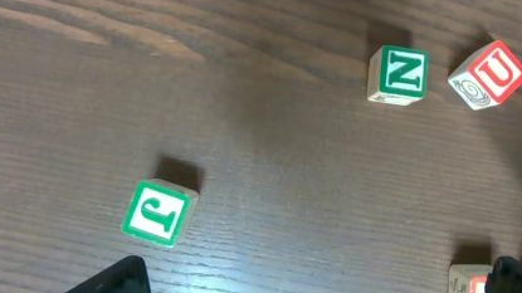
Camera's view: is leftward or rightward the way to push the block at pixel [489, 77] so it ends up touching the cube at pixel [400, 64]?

leftward

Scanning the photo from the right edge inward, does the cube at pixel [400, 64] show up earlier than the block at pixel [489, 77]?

no

